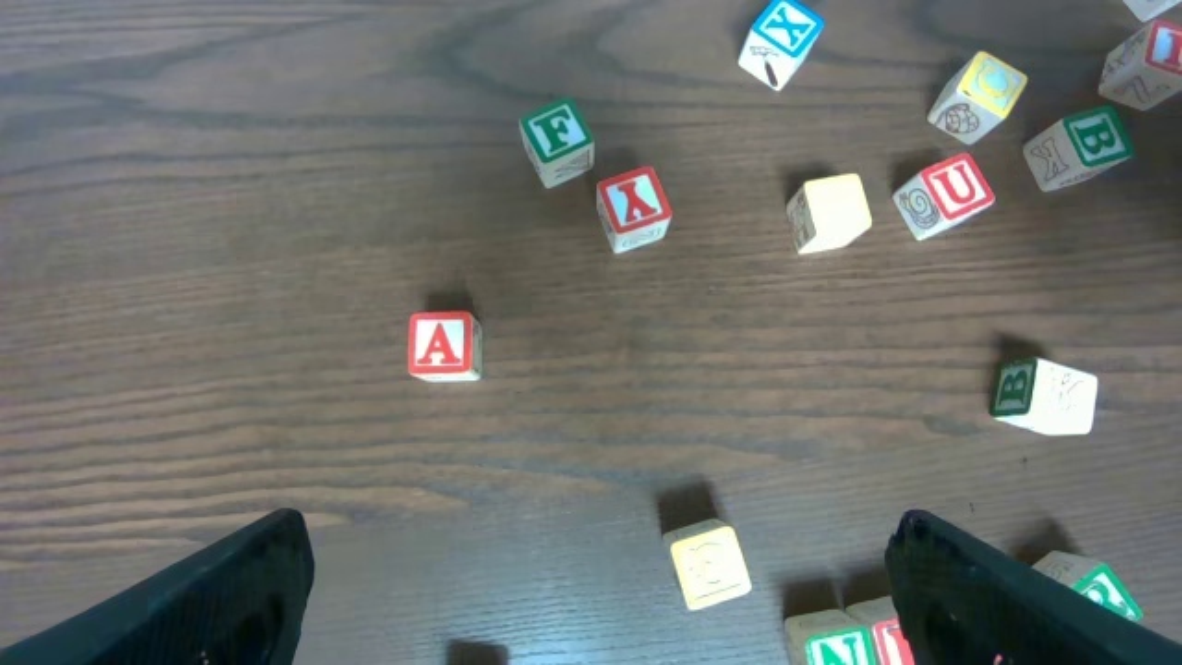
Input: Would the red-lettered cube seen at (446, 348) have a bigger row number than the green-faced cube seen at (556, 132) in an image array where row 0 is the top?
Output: yes
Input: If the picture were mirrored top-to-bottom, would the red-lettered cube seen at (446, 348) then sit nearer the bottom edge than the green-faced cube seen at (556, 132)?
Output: no
